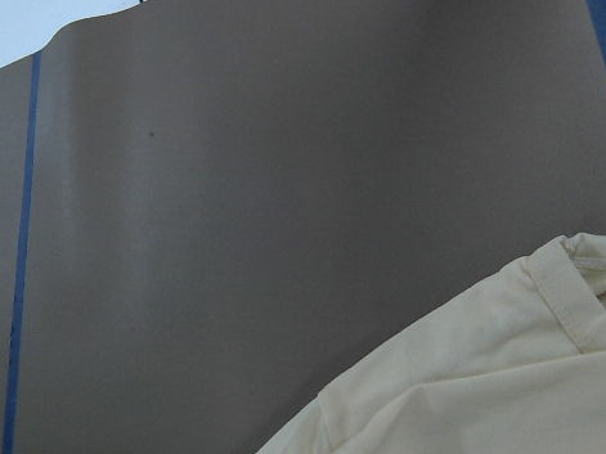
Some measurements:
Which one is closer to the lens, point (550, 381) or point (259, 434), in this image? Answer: point (550, 381)
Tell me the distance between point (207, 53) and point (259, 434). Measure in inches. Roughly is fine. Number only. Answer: 10
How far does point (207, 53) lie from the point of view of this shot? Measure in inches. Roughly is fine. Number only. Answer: 16
